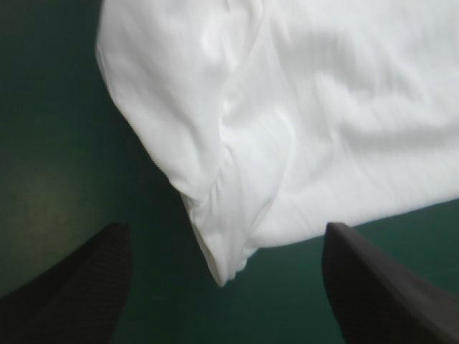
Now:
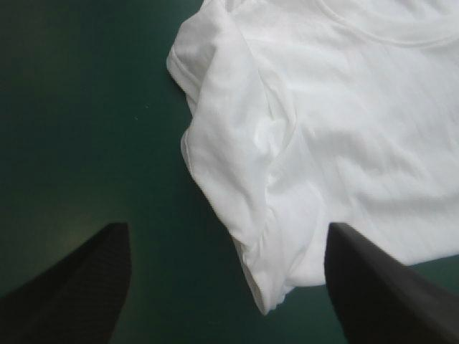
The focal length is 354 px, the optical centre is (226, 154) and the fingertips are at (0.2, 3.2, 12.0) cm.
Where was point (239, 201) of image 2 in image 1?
[181, 137]
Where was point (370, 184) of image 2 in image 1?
[357, 112]
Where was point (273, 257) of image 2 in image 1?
[230, 213]
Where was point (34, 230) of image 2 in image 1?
out of view
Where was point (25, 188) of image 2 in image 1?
out of view
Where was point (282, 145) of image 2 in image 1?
[242, 52]
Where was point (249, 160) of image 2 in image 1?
[194, 73]
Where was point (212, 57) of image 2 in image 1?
out of view
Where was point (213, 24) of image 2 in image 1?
out of view
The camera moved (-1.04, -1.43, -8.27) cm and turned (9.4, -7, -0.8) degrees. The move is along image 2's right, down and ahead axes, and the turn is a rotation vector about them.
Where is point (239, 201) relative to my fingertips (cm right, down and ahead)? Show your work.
Match in image 1: (181, 137)
Lens distortion: small
Without the rotation = (181, 137) rotated by (-9.4, 7, 0.8) degrees = (224, 195)
Parallax in x = 224 − 239 = -15 px
Pixels from centre = 224 − 226 = -2 px
Depth = (focal length × move right − pixels from centre × move ahead) / parallax = (354 × (-1.04) − (-2) × (-8.27)) / (-15) = (-368.16 − 16.54) / (-15) = -384.7 / (-15) = 25.6 cm
Right of the camera = (x − centre x) × depth / focal length = (239 − 226) × 25.6 / 354 = 0.9 cm
Down from the camera = (y − centre y) × depth / focal length = (201 − 154) × 25.6 / 354 = 3.4 cm
Offset = (right, down, depth) − fingertips = (0.9, 3.4, 25.6) − (0.2, 3.2, 12.0) = (0.7, 0.2, 13.6) cm
Would closing now pinch that exact spot? no
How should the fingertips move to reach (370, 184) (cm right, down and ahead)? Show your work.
Match in image 1: (357, 112)
Lens distortion: small
Without the rotation = (357, 112) rotated by (-9.4, 7, 0.8) degrees = (408, 172)
Parallax in x = 408 − 370 = 38 px
Pixels from centre = 408 − 226 = 182 px
Depth = (focal length × move right − pixels from centre × move ahead) / parallax = (354 × (-1.04) − 182 × (-8.27)) / 38 = (-368.16 − (-1505.14)) / 38 = 1136.98 / 38 = 29.9 cm
Right of the camera = (x − centre x) × depth / focal length = (370 − 226) × 29.9 / 354 = 12.2 cm
Down from the camera = (y − centre y) × depth / focal length = (184 − 154) × 29.9 / 354 = 2.5 cm
Offset = (right, down, depth) − fingertips = (12.2, 2.5, 29.9) − (0.2, 3.2, 12.0) = (12.0, -0.7, 17.9) cm
Would closing now pinch that exact spot? no
